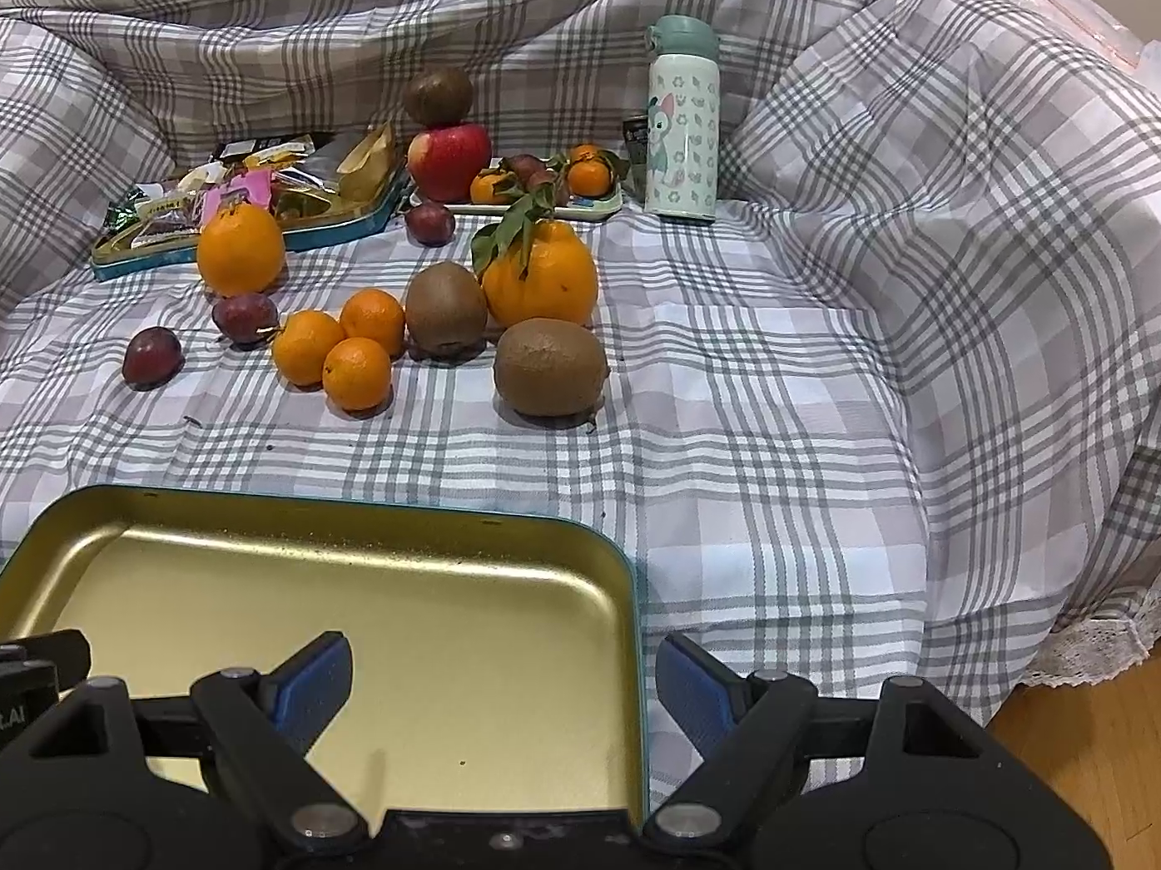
Question: Which of these two is further from the camera: the plum located at (x=155, y=357), the apple located at (x=446, y=158)?
Answer: The apple

Question: What's the range from the camera to the small orange located at (x=359, y=379)?
Answer: 12.4 inches

Question: Grasp planning: width of the brown kiwi located at (x=548, y=364)?
Answer: 2.2 inches

Question: How far is the brown kiwi located at (x=548, y=364) from me, looking through this camera?
Answer: 11.7 inches

